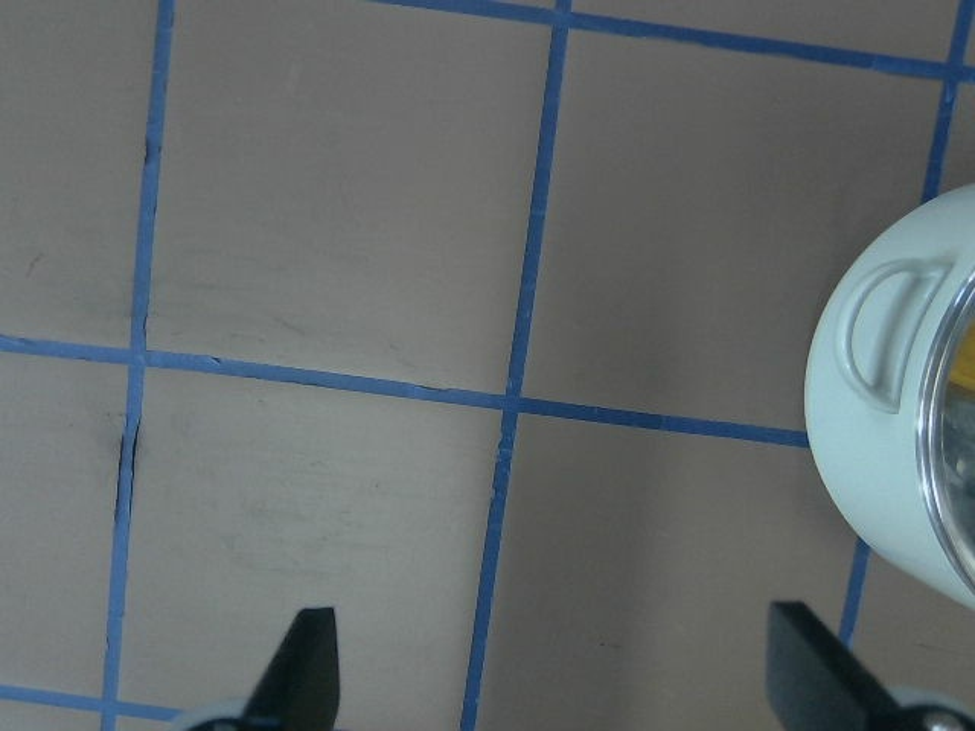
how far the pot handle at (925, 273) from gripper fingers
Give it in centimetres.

Roughly 28.3cm

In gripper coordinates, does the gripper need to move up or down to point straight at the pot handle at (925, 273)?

Up

